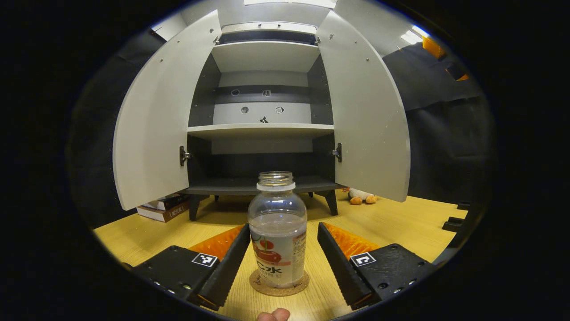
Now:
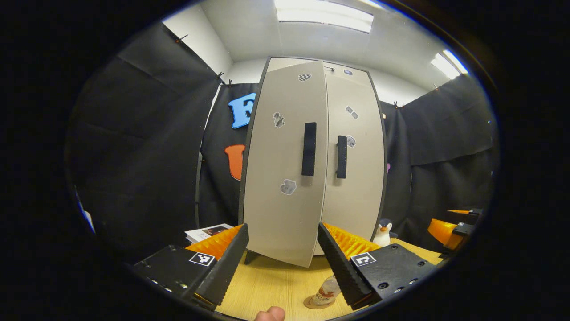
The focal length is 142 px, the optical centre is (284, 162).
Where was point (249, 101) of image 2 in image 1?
hidden
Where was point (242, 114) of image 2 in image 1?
hidden
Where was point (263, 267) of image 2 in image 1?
[211, 225]
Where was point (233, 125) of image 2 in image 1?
hidden
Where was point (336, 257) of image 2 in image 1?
on the gripper
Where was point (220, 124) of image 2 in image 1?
hidden
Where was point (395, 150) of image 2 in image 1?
hidden
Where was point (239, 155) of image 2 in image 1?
hidden
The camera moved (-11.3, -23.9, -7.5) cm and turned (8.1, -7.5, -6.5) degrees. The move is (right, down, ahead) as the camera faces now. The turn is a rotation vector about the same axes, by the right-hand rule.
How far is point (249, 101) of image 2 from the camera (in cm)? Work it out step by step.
Same point in image 1: hidden, so can't triangulate
Estimated depth ~ 105.8 cm
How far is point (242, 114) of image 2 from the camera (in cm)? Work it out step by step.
Same point in image 1: hidden, so can't triangulate
Estimated depth ~ 104.0 cm
